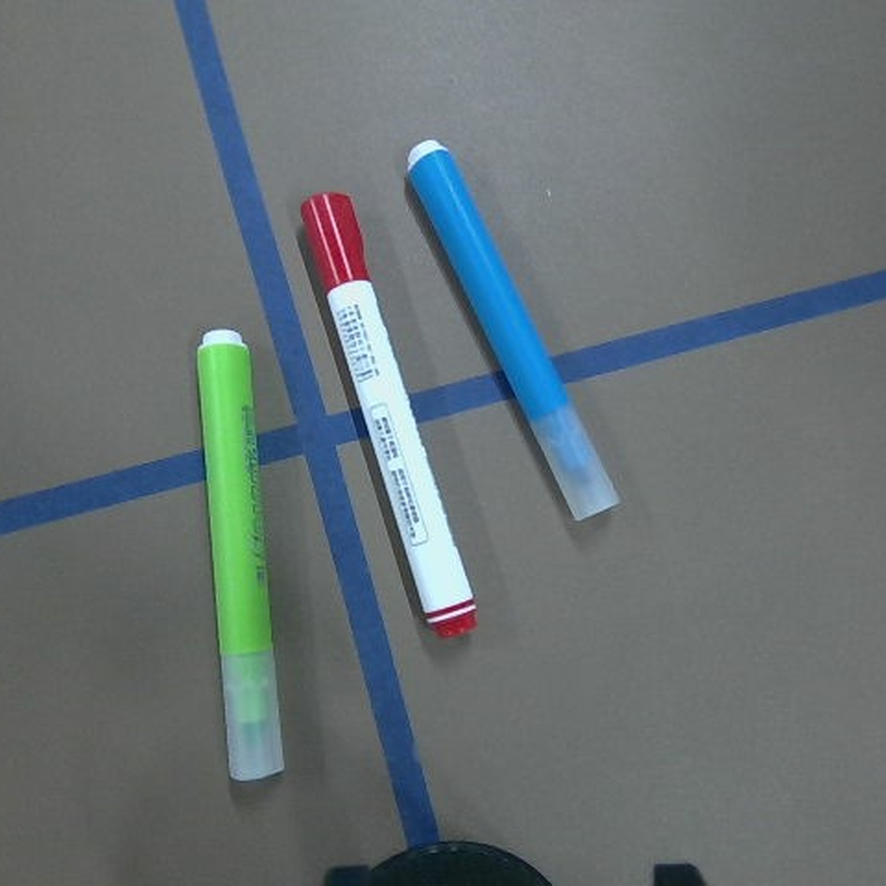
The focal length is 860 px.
Q: width of the blue pen at (434, 174)?
A: 1.5 cm
Q: I want to know how far the blue pen at (434, 174) is from the camera.
A: 27.7 cm
Q: The blue pen at (434, 174) — real length?
A: 13.2 cm
